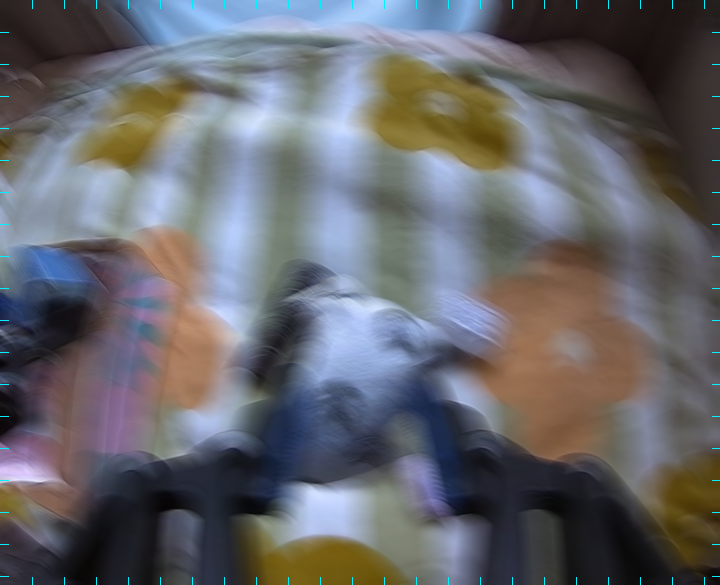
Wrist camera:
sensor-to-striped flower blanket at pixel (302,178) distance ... 440 mm
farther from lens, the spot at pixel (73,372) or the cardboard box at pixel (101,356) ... The spot at pixel (73,372)
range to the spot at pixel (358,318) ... 106 mm
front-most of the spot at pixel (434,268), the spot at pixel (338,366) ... The spot at pixel (338,366)
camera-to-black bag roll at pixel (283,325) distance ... 373 mm
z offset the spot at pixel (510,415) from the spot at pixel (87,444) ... 112 mm
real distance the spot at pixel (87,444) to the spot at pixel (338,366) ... 315 mm
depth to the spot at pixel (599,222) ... 375 mm
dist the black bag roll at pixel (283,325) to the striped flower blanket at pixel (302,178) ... 203 mm
